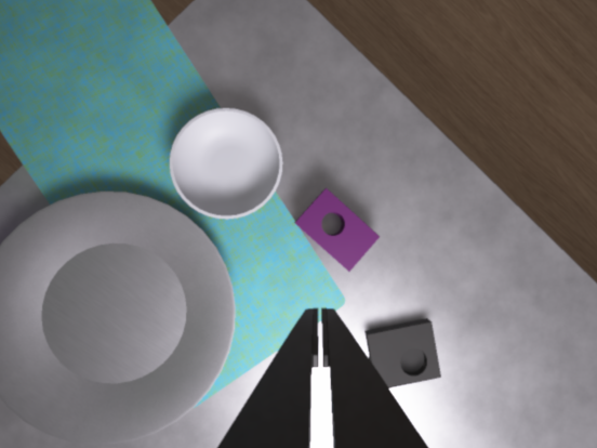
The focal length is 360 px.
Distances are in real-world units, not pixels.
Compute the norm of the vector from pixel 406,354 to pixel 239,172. 0.277 meters
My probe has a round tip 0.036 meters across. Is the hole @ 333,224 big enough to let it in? No
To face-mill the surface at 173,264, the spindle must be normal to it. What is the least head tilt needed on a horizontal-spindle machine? 75 deg
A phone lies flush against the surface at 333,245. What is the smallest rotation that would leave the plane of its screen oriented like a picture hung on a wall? 90 deg
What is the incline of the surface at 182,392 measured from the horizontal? 15 deg
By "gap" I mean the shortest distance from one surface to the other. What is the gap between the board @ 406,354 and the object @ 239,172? 0.181 meters
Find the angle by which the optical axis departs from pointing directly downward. 1 deg
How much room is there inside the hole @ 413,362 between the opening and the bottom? 0.010 meters
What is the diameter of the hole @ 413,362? 0.031 meters
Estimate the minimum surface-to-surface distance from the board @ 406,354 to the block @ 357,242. 0.074 meters
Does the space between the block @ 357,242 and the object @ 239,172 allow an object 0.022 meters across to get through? Yes
